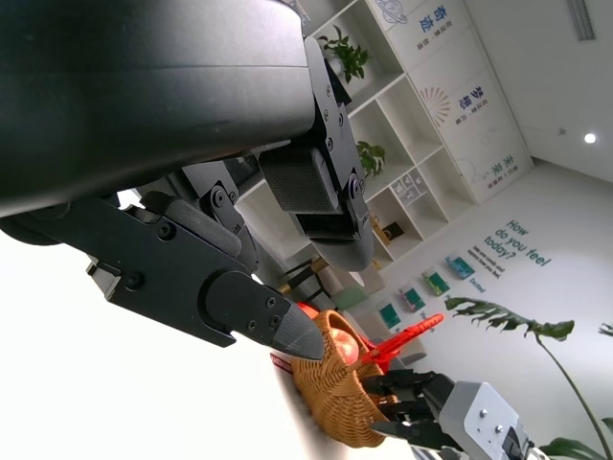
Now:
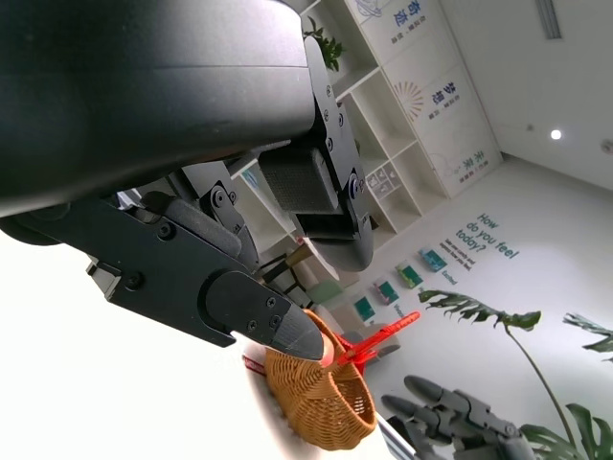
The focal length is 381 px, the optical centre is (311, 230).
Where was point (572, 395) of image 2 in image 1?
[607, 409]
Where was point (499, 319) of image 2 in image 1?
[529, 328]
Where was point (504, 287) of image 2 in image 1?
[535, 295]
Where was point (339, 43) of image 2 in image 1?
[365, 51]
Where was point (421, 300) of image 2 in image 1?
[448, 307]
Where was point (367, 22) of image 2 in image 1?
[392, 29]
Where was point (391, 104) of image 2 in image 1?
[417, 110]
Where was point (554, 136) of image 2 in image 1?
[587, 140]
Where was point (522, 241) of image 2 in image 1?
[553, 249]
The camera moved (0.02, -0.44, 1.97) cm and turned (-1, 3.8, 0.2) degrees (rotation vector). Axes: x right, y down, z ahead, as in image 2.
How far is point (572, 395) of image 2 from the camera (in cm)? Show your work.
Match in image 1: (607, 409)
Lens distortion: small
With the camera's turn undone = (607, 409) rotated by (1, -3.8, -0.2) degrees = (567, 392)
Shift in x = 567 - 572 = -5 px, too small to triangulate
Estimated depth ~ 222.5 cm
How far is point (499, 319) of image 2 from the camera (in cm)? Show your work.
Match in image 1: (529, 328)
Lens distortion: small
With the camera's turn undone = (529, 328) rotated by (1, -3.8, -0.2) degrees = (496, 317)
Shift in x = 496 - 499 = -3 px, too small to triangulate
Estimated depth ~ 196.8 cm
